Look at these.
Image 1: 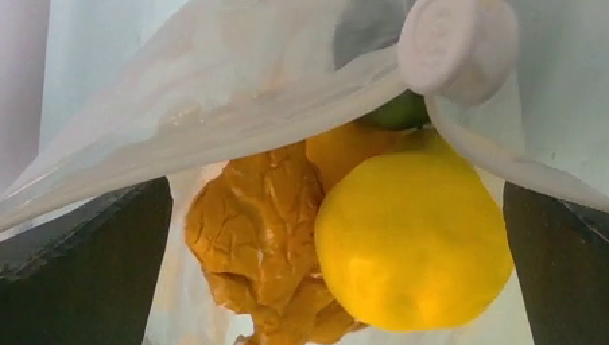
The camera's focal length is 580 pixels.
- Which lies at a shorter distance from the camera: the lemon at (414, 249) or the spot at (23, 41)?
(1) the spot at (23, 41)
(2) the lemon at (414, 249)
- (2) the lemon at (414, 249)
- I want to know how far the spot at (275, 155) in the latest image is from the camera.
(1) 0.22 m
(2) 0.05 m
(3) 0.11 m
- (1) 0.22 m
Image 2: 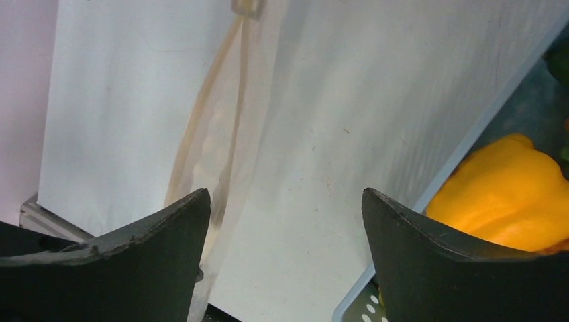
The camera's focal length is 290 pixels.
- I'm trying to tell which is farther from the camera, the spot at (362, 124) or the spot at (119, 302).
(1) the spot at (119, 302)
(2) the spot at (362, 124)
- (2) the spot at (362, 124)
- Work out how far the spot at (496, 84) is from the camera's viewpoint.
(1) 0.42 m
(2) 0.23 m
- (2) 0.23 m
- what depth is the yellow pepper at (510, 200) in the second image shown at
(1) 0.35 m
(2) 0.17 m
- (2) 0.17 m
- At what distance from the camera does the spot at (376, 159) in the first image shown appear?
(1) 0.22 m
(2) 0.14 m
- (1) 0.22 m
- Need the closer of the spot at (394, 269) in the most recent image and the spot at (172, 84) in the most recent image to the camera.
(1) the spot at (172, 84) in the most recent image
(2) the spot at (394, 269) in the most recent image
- (2) the spot at (394, 269) in the most recent image
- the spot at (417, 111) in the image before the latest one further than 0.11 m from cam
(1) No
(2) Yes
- (2) Yes
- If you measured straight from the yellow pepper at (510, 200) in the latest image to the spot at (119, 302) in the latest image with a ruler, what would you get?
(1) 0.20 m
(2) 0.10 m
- (1) 0.20 m
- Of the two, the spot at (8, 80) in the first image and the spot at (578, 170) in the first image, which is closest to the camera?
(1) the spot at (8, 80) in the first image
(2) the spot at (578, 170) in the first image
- (2) the spot at (578, 170) in the first image
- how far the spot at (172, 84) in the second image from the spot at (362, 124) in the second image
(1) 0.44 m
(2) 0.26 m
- (2) 0.26 m
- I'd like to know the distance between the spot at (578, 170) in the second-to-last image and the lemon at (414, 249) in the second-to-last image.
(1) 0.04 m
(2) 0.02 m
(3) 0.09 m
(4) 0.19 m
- (3) 0.09 m
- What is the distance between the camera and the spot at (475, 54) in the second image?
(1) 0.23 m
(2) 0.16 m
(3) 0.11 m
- (1) 0.23 m
